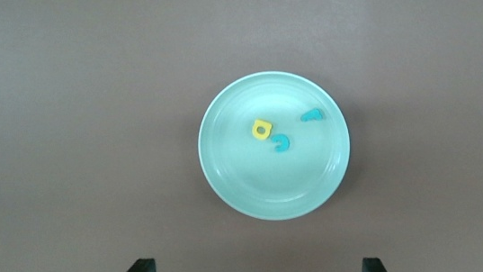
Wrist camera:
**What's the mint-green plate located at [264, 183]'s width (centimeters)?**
19.7

